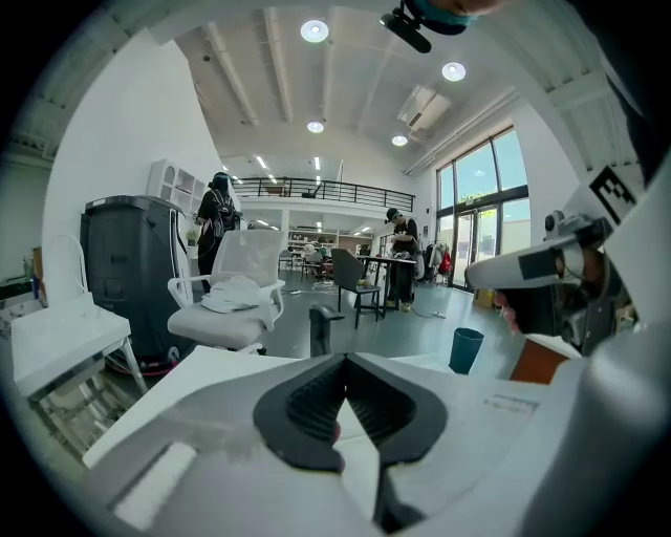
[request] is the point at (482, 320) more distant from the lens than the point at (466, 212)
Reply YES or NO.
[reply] NO
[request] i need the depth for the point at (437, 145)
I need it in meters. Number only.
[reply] 3.61
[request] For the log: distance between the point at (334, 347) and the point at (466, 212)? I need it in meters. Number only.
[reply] 4.90
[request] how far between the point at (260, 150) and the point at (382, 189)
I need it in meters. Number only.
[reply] 4.94
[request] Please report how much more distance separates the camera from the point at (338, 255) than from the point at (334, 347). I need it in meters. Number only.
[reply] 0.30
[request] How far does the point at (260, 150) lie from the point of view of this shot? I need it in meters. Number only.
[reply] 4.76
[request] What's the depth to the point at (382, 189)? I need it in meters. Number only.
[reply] 5.56
